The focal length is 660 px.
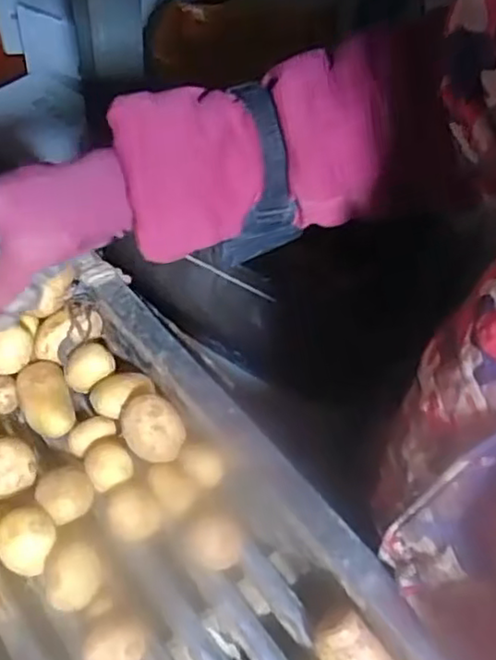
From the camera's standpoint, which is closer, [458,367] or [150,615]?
[458,367]

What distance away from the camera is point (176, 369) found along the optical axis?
20.01 inches

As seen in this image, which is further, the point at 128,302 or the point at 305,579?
the point at 128,302

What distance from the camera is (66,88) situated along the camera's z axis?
1527mm

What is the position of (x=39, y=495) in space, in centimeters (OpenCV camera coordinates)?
(-14.8, 11.7, 46.7)

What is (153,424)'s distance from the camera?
49.0cm

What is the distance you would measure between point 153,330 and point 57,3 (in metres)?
1.219

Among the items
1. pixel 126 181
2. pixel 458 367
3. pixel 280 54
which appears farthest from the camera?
pixel 280 54

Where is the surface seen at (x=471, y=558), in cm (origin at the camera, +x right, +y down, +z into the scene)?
(9.4, 9.6, 29.8)

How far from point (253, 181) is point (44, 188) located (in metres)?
0.123

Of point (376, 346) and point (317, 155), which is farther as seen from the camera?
point (376, 346)

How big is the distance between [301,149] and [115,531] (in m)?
0.292

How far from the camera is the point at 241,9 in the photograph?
4.014 feet

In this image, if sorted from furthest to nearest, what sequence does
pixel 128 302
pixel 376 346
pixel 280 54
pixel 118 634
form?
pixel 280 54
pixel 376 346
pixel 128 302
pixel 118 634

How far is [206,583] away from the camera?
471 millimetres

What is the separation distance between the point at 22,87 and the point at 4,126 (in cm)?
21.1

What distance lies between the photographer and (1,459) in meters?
0.478

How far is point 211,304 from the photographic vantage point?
2.462 ft

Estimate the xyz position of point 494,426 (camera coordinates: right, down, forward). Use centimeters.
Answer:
(9.4, 3.7, 26.7)

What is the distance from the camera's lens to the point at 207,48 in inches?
48.10

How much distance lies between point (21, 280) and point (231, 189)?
135mm

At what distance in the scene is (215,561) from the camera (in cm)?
47.8

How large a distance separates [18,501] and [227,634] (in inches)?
6.79
